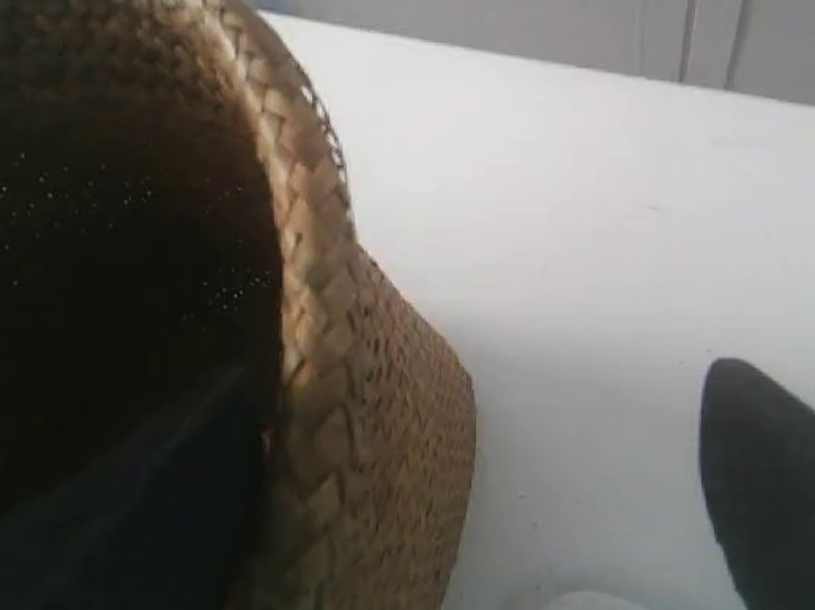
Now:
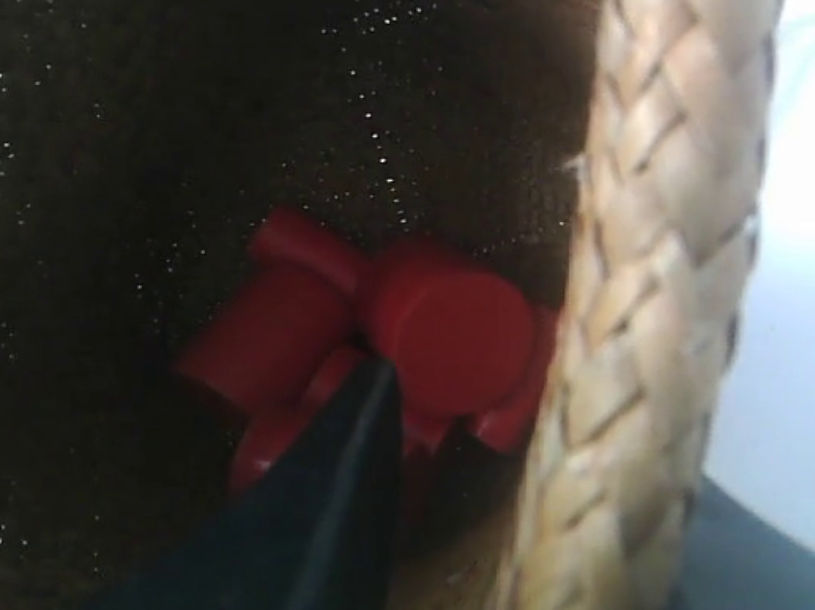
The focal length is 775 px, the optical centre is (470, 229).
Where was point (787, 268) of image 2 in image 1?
out of view
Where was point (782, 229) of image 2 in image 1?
out of view
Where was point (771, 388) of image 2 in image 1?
out of view
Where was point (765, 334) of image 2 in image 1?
out of view
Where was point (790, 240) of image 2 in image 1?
out of view
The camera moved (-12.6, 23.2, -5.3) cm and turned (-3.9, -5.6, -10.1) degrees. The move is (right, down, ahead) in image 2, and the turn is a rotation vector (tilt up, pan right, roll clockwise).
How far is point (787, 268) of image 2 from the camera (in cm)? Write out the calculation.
In image 1: out of view, so can't triangulate
Depth: about 33.5 cm
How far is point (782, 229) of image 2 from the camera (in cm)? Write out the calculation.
In image 1: out of view, so can't triangulate
Depth: about 34.2 cm
